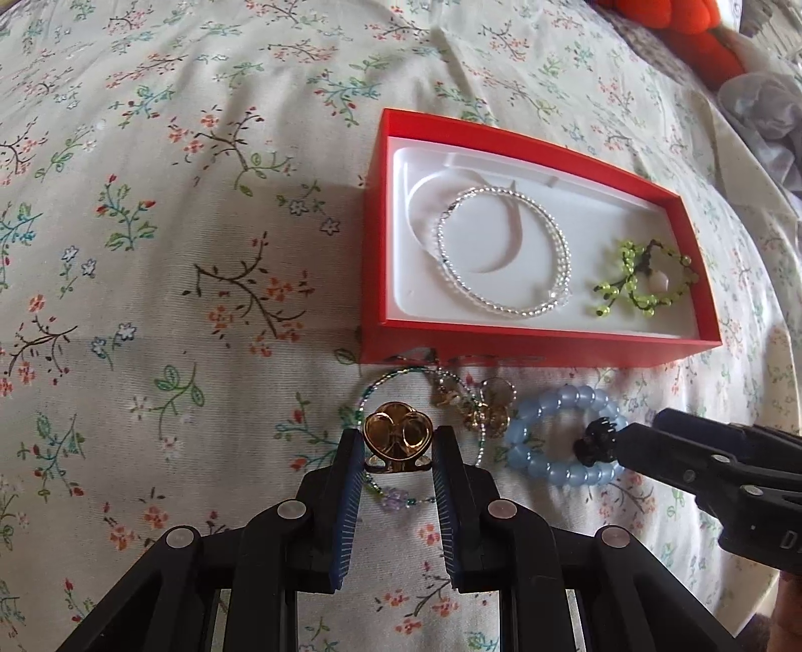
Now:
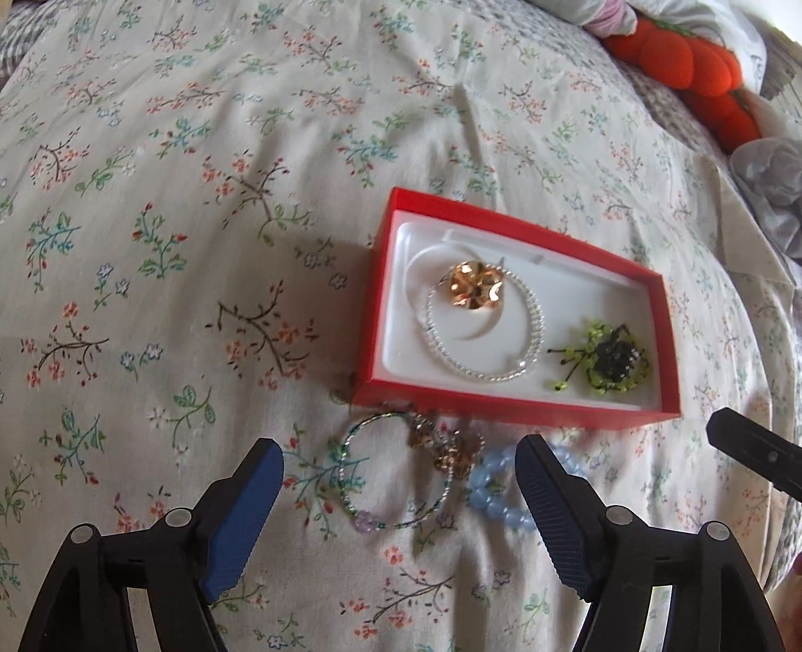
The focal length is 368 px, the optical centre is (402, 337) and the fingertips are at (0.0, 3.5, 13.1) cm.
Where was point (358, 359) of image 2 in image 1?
[363, 310]
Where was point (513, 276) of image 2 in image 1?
[528, 200]
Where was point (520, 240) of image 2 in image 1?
[530, 162]
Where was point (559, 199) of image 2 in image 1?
[558, 129]
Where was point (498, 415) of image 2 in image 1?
[529, 358]
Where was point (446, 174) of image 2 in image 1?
[436, 108]
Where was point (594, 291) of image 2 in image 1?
[614, 215]
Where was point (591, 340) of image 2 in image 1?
[626, 260]
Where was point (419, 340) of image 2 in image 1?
[433, 277]
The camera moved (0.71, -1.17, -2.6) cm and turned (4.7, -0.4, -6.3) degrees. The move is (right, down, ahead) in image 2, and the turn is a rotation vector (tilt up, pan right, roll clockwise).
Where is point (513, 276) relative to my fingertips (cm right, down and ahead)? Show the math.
Same point in image 1: (528, 200)
Lens distortion: too large to triangulate
Depth by eye ≈ 18.5 cm
Right of the camera ≈ 5.8 cm
Down from the camera ≈ -3.2 cm
From the fingertips = (right, down, depth) − fingertips = (5.8, -3.2, 18.5) − (0.0, 3.5, 13.1) = (5.8, -6.7, 5.4) cm
Would the fingertips close on that exact spot? no
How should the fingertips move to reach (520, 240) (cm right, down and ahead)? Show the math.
Same point in image 1: (530, 162)
Lens distortion: too large to triangulate
Depth by eye ≈ 18.5 cm
Right of the camera ≈ 6.3 cm
Down from the camera ≈ -5.2 cm
From the fingertips = (right, down, depth) − fingertips = (6.3, -5.2, 18.5) − (0.0, 3.5, 13.1) = (6.3, -8.7, 5.4) cm
Would the fingertips close on that exact spot? no
